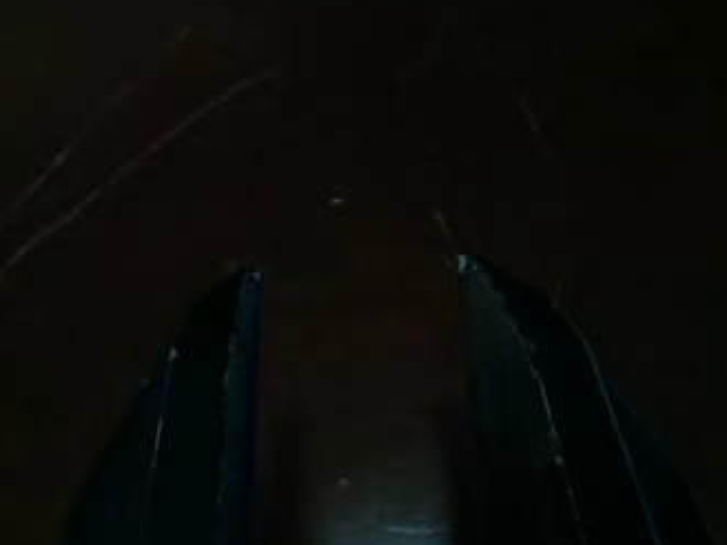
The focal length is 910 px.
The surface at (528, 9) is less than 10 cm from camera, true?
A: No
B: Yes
A
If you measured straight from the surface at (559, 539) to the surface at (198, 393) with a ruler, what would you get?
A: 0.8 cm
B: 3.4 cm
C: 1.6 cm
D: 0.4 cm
B
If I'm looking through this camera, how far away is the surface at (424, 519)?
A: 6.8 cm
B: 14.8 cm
B
